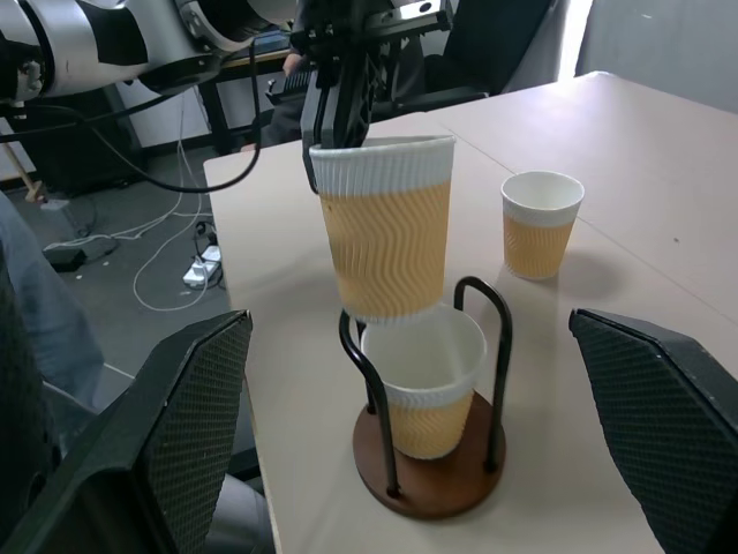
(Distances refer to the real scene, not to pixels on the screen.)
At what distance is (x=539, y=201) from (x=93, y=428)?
436 millimetres

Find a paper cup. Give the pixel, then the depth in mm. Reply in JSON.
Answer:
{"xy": [386, 236], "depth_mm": 207}

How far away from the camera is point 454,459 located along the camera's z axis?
0.973 ft

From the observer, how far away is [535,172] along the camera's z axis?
0.43 metres

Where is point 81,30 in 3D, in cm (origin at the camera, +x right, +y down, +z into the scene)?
(-19.4, -17.0, 31.1)

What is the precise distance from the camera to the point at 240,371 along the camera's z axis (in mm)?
94

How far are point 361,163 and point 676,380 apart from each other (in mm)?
147

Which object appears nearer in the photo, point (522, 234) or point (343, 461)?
point (343, 461)

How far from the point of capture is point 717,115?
72.8 cm

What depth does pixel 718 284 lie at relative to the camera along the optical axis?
0.41 meters

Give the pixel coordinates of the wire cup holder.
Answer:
(429, 469)

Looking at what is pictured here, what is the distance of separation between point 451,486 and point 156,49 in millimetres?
371

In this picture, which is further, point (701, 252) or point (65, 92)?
point (701, 252)

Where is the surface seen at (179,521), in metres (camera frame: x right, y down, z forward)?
(-0.026, 0.035, 0.064)

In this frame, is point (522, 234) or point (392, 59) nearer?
point (392, 59)

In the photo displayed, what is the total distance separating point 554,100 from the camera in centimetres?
82.8

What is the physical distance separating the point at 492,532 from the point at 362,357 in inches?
5.44

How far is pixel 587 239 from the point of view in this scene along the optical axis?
481 millimetres

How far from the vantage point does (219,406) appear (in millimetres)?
82
